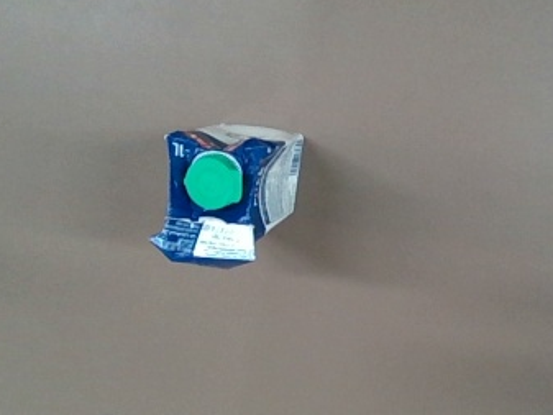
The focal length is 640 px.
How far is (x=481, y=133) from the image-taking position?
53.8 centimetres

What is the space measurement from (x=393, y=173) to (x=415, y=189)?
2.5 cm

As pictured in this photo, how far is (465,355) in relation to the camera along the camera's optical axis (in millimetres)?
570

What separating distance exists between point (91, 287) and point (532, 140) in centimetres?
42.0

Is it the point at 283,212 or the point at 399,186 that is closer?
the point at 283,212

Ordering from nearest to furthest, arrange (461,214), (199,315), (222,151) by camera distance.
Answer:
(222,151) → (461,214) → (199,315)

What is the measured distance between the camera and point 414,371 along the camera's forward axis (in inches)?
22.78

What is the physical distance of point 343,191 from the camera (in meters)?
0.562

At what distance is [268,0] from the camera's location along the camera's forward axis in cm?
54.5

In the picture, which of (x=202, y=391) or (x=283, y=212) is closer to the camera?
(x=283, y=212)

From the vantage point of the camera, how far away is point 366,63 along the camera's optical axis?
54.2 centimetres

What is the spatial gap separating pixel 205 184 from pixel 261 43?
0.218 m

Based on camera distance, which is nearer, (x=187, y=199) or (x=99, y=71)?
(x=187, y=199)

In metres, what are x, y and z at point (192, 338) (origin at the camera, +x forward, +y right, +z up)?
(0.601, -0.076, -0.122)

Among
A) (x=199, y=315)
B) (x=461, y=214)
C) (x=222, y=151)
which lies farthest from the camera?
(x=199, y=315)

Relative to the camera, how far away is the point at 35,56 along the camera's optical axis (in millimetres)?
579

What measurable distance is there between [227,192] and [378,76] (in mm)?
229

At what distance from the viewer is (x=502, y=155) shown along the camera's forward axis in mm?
538

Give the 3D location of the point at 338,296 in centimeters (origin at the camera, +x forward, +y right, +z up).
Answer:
(57.7, 5.8, -8.1)

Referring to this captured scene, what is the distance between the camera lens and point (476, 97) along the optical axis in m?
0.534

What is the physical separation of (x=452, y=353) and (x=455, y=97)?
0.233 m

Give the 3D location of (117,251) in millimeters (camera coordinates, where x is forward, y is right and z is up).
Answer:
(597, -143, -40)

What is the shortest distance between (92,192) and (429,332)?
1.081ft
